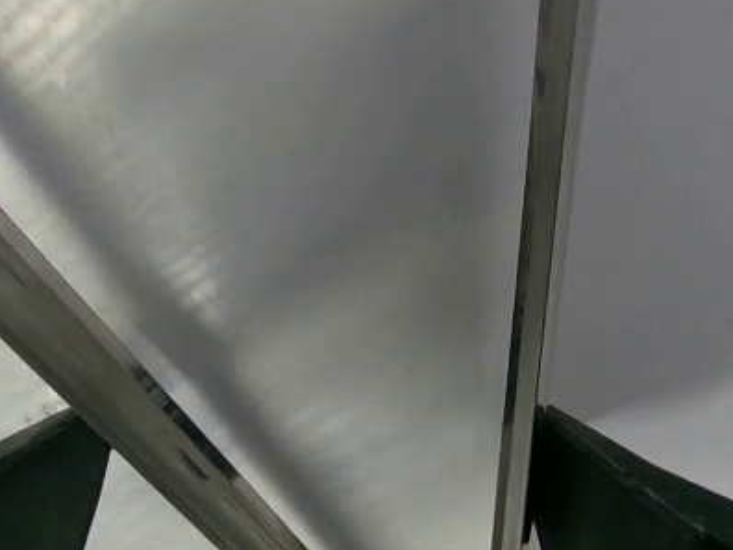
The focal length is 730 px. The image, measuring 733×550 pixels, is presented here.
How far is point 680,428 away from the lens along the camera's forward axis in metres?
0.153

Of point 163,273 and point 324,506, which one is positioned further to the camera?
point 324,506

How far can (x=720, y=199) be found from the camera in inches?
5.17

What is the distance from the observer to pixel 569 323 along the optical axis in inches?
5.56

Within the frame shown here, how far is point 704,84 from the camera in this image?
122 mm

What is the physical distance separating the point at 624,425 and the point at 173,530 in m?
0.102

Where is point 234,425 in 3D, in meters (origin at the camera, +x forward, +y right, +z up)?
(0.149, -0.028, -0.031)

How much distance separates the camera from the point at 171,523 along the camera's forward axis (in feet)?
0.525

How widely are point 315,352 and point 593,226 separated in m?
0.057

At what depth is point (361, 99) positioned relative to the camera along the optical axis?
0.398 feet

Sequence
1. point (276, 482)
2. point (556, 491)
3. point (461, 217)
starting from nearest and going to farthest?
point (556, 491) → point (461, 217) → point (276, 482)

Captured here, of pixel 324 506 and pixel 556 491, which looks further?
pixel 324 506

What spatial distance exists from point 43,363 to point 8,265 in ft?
0.071

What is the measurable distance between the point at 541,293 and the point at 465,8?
0.053 metres

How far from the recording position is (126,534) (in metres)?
0.161

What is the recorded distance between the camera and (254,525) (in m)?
0.160

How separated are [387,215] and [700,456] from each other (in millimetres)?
89

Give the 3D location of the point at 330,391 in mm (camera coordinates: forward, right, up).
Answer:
(146, -7, -24)

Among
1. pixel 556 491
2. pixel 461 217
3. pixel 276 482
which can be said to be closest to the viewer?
pixel 556 491

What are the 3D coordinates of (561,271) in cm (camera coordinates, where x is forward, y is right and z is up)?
(13.6, 3.6, 0.1)

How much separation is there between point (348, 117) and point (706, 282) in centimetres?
7.4

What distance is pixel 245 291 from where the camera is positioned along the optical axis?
0.445 ft

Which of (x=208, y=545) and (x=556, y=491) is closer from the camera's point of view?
(x=556, y=491)
